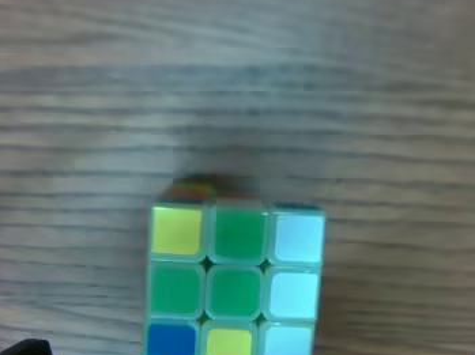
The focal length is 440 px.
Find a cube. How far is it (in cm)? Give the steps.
Position in the image: (285, 347)
Edges: (259, 347), (312, 350)
Apparent size = sqrt((312 - 259)**2 + (350 - 347)**2) = 53 px
True size ~ 1.8 cm
Distance from the camera = focal length * true size / apparent size = 440 * 1.8 / 53 = 14.9 cm
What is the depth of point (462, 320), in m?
0.21
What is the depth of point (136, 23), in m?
0.19
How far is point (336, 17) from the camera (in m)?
0.19
